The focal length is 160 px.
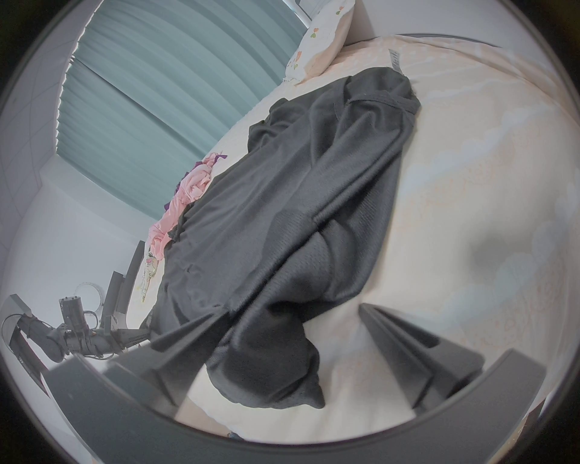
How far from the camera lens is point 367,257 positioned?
78mm

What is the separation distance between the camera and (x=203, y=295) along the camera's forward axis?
16.5cm

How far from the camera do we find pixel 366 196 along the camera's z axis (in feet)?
0.30

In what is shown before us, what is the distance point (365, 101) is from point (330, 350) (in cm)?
17.6

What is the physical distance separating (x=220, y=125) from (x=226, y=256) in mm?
1694

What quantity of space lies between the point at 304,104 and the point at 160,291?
0.49 meters

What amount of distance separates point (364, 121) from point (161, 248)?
23.85 inches

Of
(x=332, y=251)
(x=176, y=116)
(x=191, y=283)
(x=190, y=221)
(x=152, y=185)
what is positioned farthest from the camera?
(x=152, y=185)

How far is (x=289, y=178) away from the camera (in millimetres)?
158

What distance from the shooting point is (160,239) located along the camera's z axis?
448 millimetres

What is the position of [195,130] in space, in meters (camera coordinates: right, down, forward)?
(-0.969, -1.053, 1.286)

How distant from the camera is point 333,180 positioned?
0.10m

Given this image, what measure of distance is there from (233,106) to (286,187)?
1.61 metres

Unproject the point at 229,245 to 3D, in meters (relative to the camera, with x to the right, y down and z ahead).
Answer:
(-0.070, 0.016, 0.176)

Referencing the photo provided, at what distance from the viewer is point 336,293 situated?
0.08 m

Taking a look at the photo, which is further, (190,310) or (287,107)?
(287,107)

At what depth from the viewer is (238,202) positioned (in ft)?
0.72

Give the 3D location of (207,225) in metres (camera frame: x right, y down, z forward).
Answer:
(-0.147, -0.013, 0.261)

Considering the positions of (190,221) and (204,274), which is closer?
(204,274)

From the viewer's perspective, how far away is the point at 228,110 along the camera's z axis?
1197 mm

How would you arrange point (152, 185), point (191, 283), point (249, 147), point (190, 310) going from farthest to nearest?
point (152, 185)
point (249, 147)
point (191, 283)
point (190, 310)

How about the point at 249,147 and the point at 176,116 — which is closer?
the point at 249,147

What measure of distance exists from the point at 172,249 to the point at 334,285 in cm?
43.7
